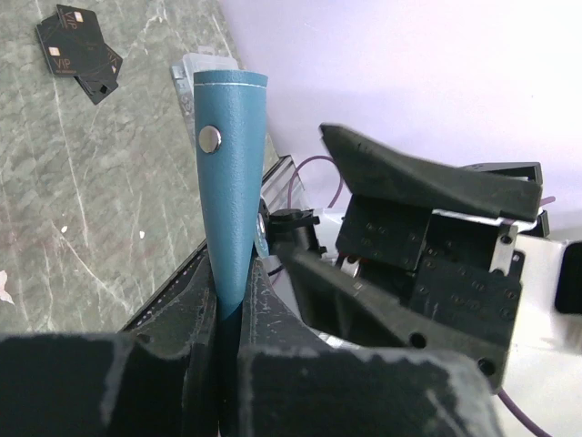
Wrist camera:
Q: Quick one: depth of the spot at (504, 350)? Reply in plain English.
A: Maybe 7.6 inches.
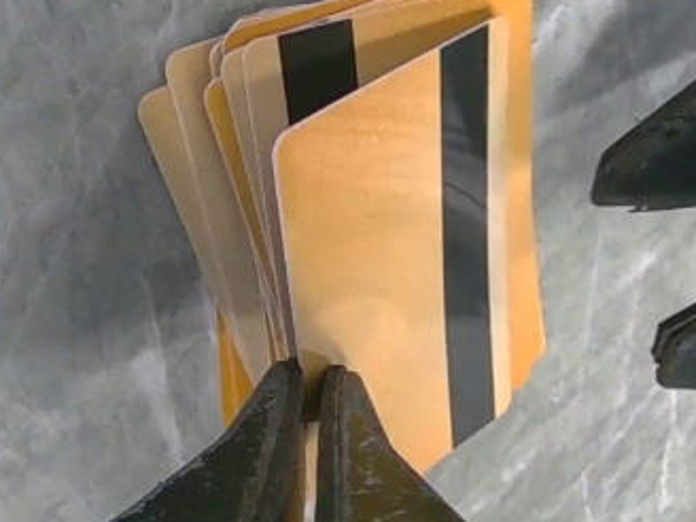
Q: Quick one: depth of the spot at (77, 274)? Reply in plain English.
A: Maybe 5.8 inches.
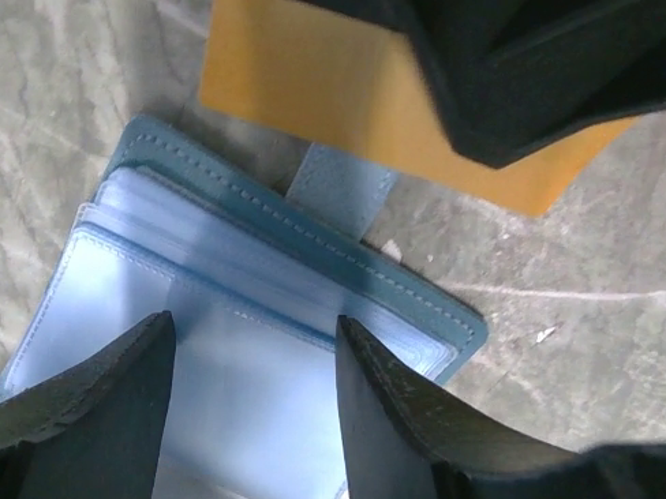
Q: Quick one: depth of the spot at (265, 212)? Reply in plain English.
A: Maybe 5.5 inches.
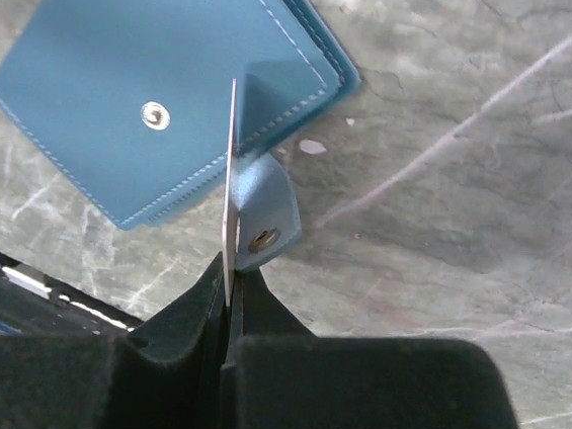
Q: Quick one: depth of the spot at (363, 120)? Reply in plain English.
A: Maybe 5.4 inches.
